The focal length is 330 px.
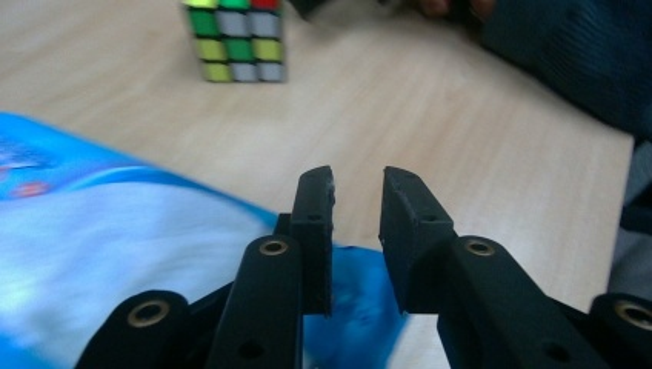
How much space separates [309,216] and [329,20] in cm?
24.7

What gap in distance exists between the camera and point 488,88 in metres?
0.251

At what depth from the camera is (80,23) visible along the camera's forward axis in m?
0.259

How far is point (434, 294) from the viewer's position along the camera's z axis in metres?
0.079

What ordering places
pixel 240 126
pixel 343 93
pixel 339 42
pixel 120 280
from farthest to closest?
pixel 339 42 → pixel 343 93 → pixel 240 126 → pixel 120 280

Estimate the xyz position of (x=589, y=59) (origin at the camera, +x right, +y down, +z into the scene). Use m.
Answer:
(0.178, -0.084, 0.221)

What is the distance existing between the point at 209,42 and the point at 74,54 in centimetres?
11.5

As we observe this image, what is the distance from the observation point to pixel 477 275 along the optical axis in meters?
0.063

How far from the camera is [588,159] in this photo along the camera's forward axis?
0.224m

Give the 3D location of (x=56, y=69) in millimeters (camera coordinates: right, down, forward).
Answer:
(-190, -81, 234)

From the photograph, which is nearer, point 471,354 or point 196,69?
point 471,354

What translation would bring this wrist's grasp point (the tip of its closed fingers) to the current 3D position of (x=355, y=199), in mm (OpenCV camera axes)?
(8, 2, 86)

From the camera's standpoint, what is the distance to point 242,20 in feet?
0.665

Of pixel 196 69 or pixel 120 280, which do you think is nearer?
pixel 120 280

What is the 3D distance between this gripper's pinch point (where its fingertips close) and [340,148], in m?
0.107

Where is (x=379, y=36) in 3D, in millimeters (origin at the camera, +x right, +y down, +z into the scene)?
(45, -122, 274)

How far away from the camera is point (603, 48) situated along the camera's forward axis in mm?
217

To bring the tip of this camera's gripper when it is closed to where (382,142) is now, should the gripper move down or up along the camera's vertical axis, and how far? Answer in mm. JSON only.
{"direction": "up", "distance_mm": 34}

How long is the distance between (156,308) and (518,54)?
287 millimetres

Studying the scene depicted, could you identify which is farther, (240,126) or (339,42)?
(339,42)

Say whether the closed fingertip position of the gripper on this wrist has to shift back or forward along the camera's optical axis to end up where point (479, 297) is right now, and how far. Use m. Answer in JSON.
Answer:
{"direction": "back", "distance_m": 0.055}

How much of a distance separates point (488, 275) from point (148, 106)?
229 mm

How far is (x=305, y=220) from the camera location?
78 millimetres

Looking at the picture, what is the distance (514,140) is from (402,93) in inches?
3.30

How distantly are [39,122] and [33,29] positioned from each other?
9.8 centimetres

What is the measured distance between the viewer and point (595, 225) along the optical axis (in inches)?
7.84

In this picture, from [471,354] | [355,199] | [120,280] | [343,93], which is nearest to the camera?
[471,354]
